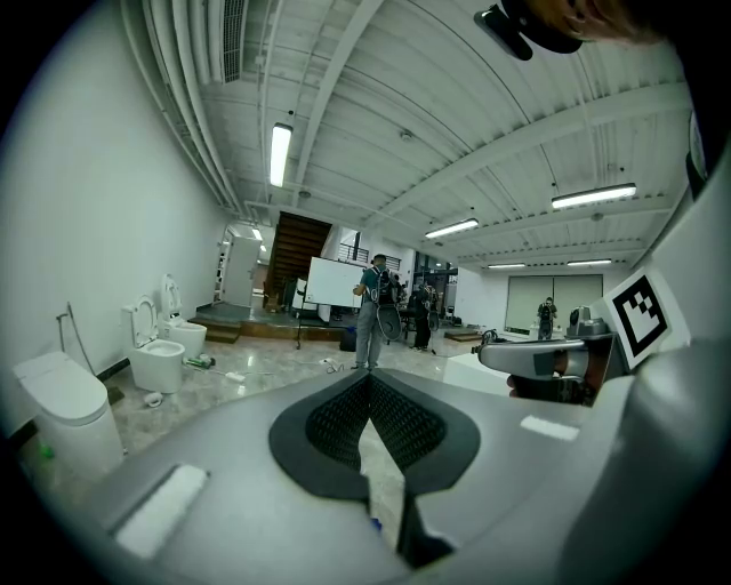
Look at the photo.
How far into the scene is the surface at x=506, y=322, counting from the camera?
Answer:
17.8 ft
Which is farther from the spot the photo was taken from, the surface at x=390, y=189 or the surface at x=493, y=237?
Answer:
the surface at x=493, y=237
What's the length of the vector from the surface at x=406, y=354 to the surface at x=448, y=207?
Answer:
9.6 ft
